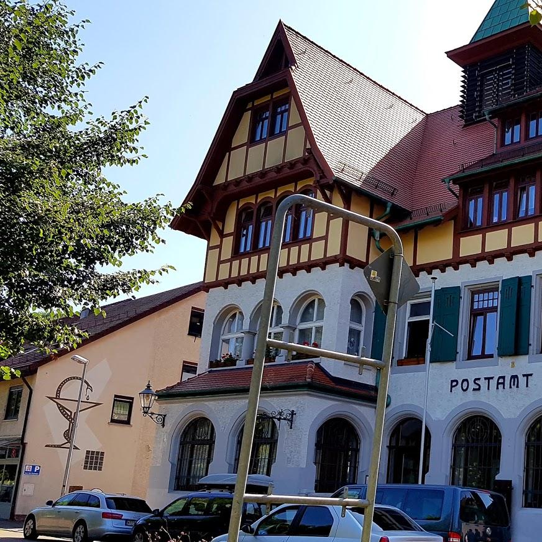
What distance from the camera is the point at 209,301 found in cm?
2694

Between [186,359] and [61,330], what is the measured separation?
20678 mm

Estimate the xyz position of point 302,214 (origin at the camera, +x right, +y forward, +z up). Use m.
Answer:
(0.90, 24.58, 1.61)

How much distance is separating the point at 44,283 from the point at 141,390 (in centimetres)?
2072

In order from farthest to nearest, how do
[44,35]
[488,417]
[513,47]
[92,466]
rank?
[92,466]
[513,47]
[488,417]
[44,35]

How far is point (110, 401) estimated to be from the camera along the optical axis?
3338 cm

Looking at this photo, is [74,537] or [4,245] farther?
[74,537]

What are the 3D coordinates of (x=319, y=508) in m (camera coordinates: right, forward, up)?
(0.68, 12.19, -3.36)

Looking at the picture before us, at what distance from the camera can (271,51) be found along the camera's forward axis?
2695 cm

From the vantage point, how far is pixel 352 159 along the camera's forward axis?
80.3 ft

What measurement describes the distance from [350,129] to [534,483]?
11.7m

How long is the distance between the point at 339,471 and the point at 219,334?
6488mm

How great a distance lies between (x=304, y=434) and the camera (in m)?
21.0

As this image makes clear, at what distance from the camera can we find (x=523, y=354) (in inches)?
784

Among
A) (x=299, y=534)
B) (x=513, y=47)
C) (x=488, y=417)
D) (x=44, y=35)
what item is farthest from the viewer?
(x=513, y=47)

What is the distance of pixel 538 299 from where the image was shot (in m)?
20.2

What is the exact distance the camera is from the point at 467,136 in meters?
26.3

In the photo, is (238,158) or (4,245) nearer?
(4,245)

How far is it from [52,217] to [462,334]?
11630 millimetres

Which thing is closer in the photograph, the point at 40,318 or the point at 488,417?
the point at 40,318

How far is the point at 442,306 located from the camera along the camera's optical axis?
867 inches

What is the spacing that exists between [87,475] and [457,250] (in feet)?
57.6

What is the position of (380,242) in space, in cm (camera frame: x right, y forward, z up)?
(307, 2403, 79)
